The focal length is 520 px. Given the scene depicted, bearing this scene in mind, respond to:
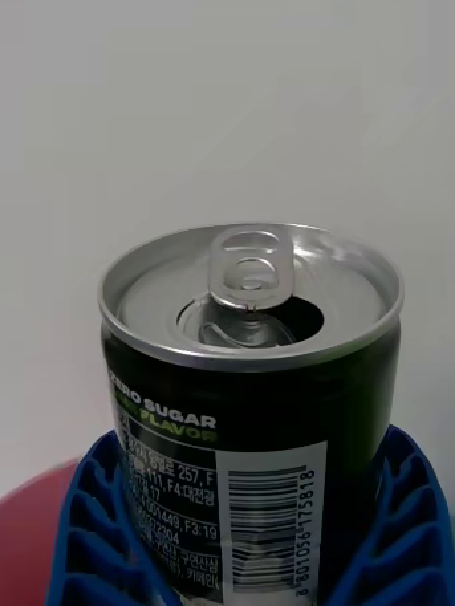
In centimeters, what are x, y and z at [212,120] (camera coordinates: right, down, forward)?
(-0.7, -8.7, 24.3)

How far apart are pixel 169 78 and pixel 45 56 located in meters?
0.087

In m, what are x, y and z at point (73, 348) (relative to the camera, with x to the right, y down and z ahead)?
(-0.113, 0.033, 0.394)

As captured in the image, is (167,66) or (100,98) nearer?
(167,66)

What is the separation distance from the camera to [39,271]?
1.228 ft

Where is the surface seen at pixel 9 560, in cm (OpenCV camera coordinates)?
(-13.2, 15.6, 33.5)

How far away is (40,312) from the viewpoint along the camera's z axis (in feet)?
1.299

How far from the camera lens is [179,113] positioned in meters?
0.249

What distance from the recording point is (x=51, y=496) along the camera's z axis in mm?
351

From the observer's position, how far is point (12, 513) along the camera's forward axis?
33.8 cm

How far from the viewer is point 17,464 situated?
55.1 centimetres

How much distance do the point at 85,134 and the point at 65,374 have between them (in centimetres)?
20.1

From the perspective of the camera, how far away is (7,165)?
34.3 cm

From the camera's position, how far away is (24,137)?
0.321 metres

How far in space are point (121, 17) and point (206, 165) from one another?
81 millimetres

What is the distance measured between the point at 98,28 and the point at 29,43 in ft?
0.183

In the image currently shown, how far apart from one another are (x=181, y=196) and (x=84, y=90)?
0.080 metres

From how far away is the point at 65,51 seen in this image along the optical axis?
27.2 cm
